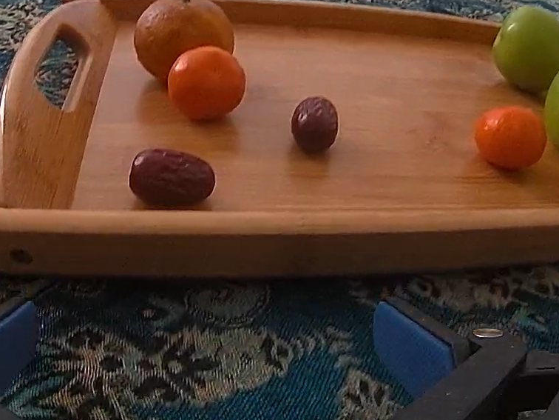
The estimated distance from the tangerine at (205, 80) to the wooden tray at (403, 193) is 4in.
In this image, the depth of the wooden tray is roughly 9in.
